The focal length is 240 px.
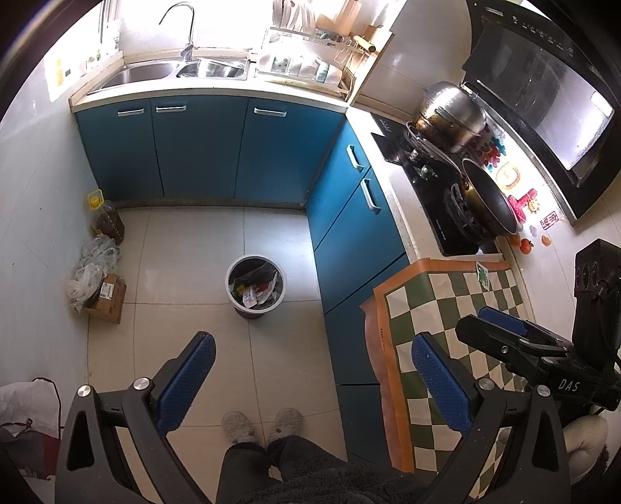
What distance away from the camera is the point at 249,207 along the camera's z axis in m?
1.32

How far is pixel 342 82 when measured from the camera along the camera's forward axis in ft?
2.58

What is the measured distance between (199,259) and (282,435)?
903 mm

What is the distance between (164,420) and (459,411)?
0.11 metres

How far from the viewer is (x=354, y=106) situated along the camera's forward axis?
0.82 meters

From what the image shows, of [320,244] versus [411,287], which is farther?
[320,244]

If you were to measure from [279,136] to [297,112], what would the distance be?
14.1 centimetres

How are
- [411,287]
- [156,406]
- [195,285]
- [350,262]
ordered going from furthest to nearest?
[195,285] > [350,262] > [411,287] > [156,406]

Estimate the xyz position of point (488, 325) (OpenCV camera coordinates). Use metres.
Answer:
(0.100, 0.035, 0.103)

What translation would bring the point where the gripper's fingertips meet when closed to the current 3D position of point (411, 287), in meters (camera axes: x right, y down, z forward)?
(0.240, 0.021, 0.395)

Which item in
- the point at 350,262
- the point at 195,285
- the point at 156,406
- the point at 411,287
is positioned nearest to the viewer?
the point at 156,406

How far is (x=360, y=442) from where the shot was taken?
2.405 feet

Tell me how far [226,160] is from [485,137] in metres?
1.21

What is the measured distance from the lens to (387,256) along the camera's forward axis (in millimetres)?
643

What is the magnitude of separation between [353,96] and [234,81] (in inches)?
19.20

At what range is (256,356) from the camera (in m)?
0.97

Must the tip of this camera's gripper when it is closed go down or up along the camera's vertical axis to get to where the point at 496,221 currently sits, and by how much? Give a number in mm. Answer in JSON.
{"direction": "up", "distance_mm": 157}

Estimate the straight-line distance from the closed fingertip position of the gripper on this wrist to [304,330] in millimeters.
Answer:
1005

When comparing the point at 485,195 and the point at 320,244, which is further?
the point at 320,244

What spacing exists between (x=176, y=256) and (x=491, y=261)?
1.37m

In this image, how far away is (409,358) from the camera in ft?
1.62

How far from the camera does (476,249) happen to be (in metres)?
0.64

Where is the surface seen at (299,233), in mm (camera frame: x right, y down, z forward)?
(-72, -170, 1344)

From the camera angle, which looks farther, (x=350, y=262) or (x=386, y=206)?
(x=350, y=262)

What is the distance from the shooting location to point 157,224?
3.524 ft

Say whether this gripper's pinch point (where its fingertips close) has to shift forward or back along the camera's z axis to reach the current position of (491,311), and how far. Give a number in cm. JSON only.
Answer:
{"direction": "forward", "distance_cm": 5.2}

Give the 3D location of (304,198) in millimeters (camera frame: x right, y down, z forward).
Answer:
(-41, -378, 1334)
